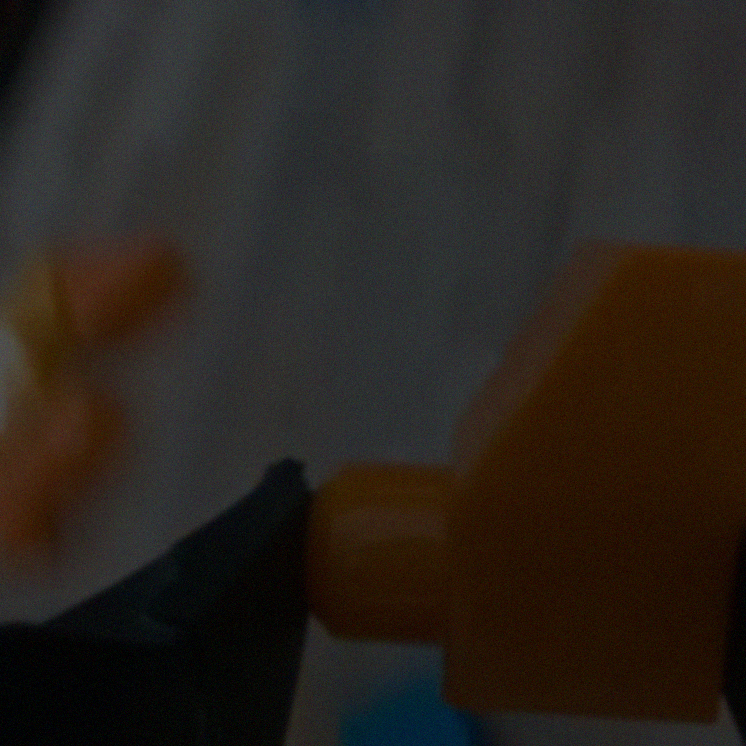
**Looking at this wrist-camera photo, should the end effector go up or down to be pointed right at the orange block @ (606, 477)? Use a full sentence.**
To face the orange block @ (606, 477) head-on, the arm should shift in its camera frame up.

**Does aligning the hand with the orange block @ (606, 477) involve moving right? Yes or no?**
yes

